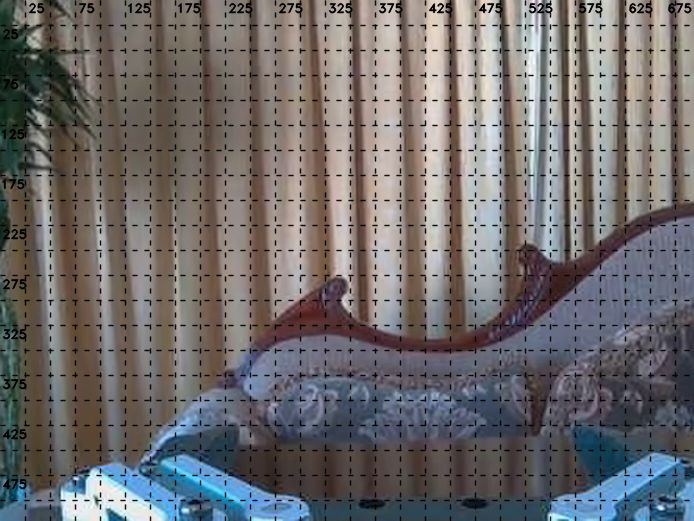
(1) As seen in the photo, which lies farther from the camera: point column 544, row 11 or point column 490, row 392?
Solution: Probably point column 544, row 11.
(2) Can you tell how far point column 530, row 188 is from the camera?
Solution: It's 2.51m away.
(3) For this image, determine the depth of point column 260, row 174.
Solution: Close to 2.54m.
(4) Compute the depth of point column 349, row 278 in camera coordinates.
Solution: I'd say 2.53m.
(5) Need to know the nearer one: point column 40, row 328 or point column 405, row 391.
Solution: Pretty sure it's point column 405, row 391.
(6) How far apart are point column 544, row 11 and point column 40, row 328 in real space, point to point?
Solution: Somewhere around 2.12m.
